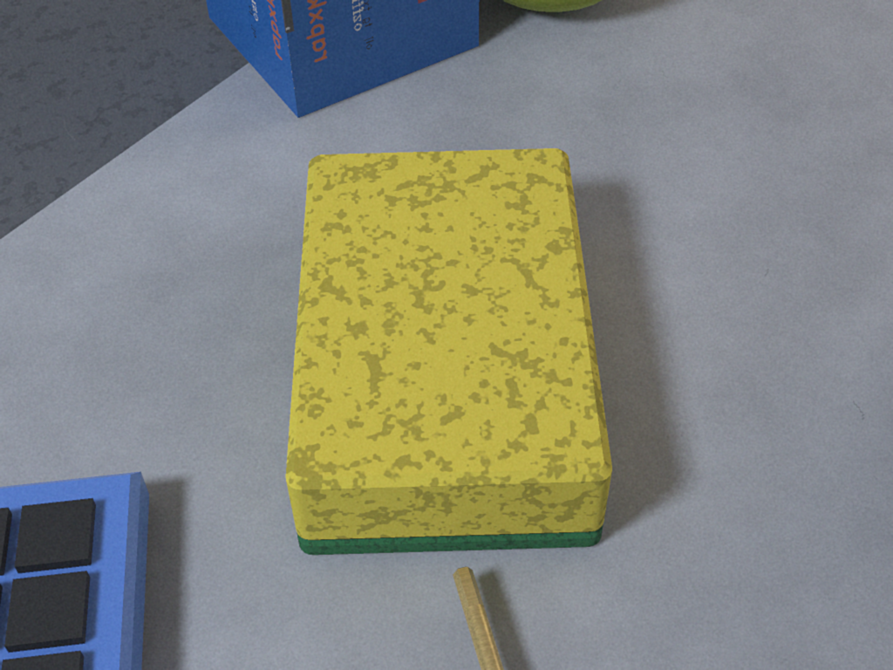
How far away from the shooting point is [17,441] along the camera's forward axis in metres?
0.307

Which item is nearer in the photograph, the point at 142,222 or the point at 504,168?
the point at 504,168

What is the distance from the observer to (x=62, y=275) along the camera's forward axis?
13.61 inches

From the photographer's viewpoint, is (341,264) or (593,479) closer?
(593,479)

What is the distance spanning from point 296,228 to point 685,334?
0.118 meters

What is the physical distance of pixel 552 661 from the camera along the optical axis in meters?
0.266

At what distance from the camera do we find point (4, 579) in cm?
26.5

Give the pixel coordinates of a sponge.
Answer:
(445, 358)

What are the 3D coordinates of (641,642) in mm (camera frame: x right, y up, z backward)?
(44, -69, -269)

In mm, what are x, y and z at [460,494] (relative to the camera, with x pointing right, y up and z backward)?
(3, -35, -265)

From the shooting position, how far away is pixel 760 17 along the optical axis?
1.391 feet

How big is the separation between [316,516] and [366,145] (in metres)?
0.150

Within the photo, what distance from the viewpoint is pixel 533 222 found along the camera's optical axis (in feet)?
1.028

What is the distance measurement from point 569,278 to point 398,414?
0.059m

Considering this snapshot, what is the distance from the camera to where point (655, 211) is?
1.181ft

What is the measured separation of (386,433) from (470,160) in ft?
0.309

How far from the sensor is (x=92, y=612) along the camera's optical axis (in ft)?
0.853

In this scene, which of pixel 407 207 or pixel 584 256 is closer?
pixel 407 207
